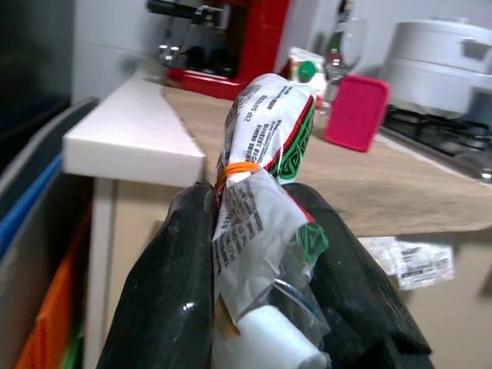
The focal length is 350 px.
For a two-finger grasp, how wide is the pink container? 2.5 inches
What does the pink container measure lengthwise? 3.6 inches
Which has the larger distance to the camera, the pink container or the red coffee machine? the red coffee machine
